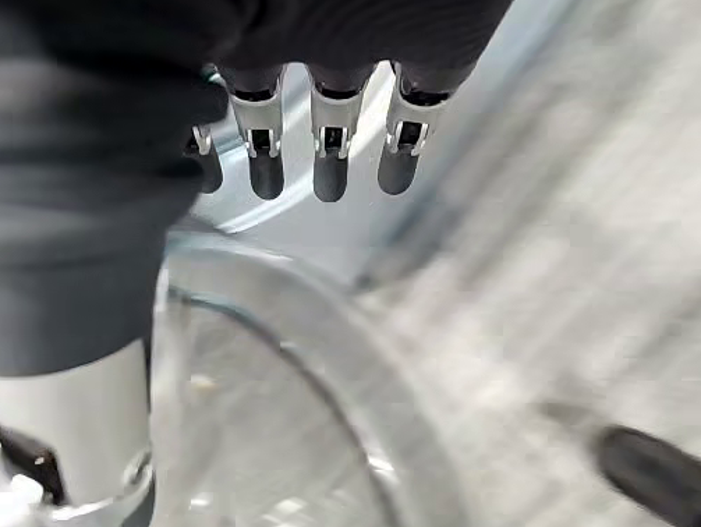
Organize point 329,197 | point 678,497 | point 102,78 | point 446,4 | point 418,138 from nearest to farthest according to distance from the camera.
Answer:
point 102,78 → point 446,4 → point 418,138 → point 329,197 → point 678,497

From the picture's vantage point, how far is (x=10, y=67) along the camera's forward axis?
0.135 feet

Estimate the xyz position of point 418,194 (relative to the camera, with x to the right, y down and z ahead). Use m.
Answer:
(0.084, -0.086, 0.573)

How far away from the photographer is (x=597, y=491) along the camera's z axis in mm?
462

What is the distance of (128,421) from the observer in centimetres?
7.2

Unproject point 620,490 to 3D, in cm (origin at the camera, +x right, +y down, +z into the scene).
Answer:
(26.0, 22.0, 44.4)

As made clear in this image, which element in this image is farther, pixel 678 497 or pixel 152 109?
pixel 678 497

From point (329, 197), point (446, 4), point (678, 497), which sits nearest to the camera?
point (446, 4)

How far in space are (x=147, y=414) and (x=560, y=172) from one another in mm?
525

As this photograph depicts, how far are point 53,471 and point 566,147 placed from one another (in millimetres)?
552

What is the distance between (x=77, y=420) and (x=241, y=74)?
7.5 centimetres

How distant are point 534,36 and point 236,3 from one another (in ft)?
1.822

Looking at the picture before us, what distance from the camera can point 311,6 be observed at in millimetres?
68

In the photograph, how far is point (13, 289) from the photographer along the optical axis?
51 millimetres

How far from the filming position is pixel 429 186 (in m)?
0.579

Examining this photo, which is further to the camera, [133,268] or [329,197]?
[329,197]

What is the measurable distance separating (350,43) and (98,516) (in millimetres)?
96

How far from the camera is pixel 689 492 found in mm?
411

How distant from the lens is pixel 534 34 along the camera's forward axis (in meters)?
0.519

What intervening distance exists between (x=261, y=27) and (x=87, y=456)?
0.246 feet

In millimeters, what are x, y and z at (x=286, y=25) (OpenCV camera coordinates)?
(-10, -37, 71)

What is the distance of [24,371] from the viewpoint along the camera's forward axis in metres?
0.057

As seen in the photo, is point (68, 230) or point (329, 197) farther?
point (329, 197)
